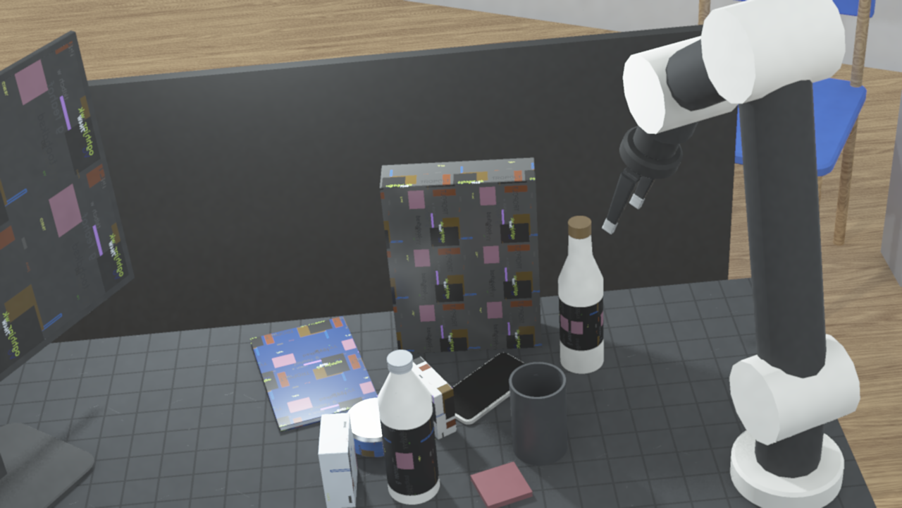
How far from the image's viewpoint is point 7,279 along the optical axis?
1738mm

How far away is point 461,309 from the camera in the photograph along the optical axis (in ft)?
6.427

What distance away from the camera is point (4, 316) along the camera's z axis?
1.750 metres

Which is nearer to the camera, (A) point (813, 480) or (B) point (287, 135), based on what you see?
(A) point (813, 480)

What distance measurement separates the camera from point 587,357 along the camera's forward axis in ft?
6.327

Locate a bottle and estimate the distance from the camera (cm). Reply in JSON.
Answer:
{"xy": [581, 303], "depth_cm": 187.5}

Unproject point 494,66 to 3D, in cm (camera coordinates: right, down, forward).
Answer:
(6.8, -29.3, 221.1)

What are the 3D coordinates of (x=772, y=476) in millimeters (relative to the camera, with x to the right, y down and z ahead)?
(390, 269, 1709)

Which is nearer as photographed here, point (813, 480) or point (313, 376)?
point (813, 480)

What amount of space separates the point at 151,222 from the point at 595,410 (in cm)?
86.4

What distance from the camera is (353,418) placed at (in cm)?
184.7

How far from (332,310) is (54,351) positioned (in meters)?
0.546

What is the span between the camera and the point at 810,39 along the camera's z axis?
1.463 m

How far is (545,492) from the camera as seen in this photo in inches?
69.37

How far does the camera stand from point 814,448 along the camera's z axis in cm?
168.7

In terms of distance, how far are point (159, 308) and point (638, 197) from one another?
902 millimetres

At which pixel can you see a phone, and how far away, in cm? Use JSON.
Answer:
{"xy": [484, 388], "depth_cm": 192.0}

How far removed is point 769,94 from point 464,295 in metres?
0.600

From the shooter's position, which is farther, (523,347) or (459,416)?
(523,347)
